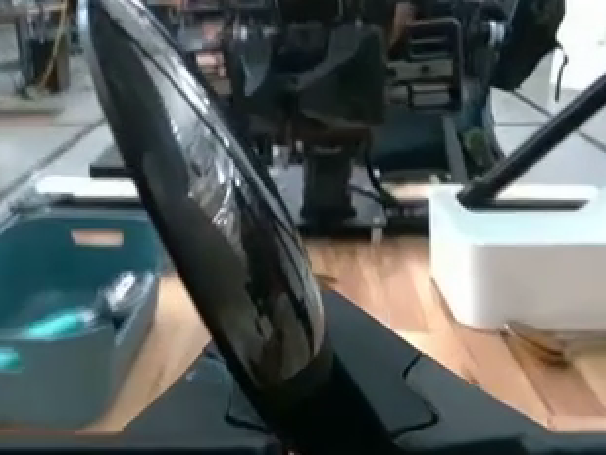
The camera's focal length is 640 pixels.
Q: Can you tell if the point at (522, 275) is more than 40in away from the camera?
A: No.
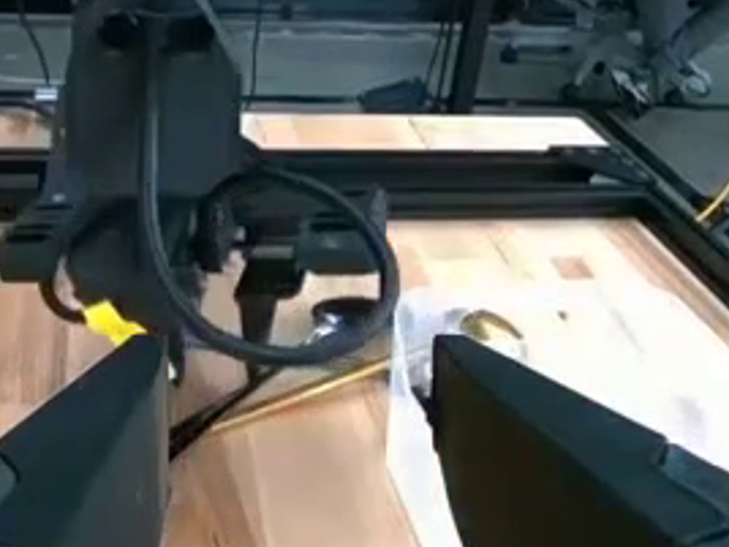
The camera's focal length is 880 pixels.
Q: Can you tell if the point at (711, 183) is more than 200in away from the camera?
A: No.
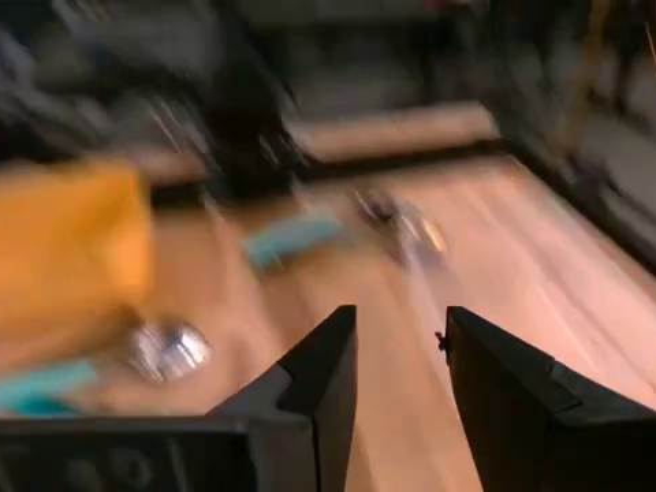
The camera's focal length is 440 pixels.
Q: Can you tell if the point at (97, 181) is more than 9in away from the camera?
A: Yes.
